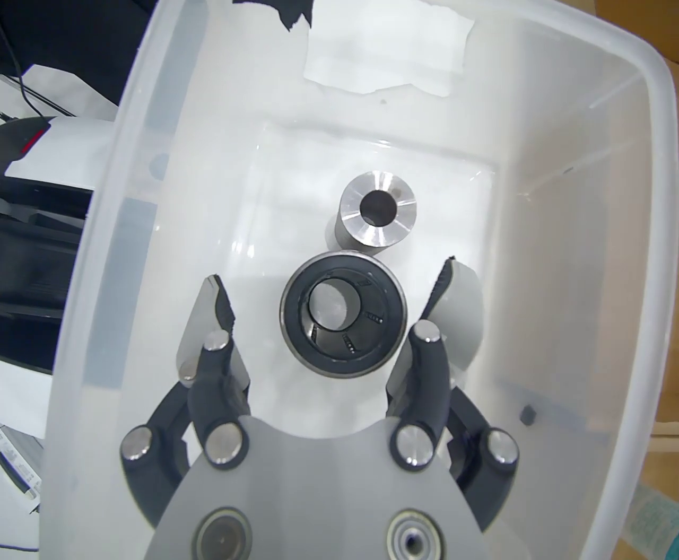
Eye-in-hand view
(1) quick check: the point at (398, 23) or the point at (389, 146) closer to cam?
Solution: the point at (398, 23)
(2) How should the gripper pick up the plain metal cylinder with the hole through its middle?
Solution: Close the fingers evenly around its smooth outer sides and make sure the grip is firm before lifting.
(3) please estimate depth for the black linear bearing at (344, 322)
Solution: approximately 16.7 centimetres
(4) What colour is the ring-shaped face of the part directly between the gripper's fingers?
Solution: Black or dark grey
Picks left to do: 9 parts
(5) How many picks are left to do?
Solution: 9 parts
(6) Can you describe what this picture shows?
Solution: A two-fingered gripper reaches into a translucent plastic bin holding two hollow cylindrical parts that sit close together.
